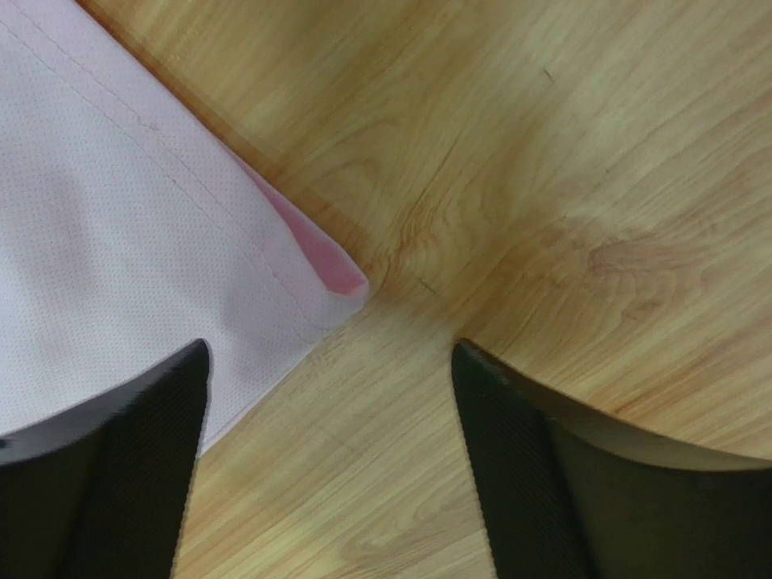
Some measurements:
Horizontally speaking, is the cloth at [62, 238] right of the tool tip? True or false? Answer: False
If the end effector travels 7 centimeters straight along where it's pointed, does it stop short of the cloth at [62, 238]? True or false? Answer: False
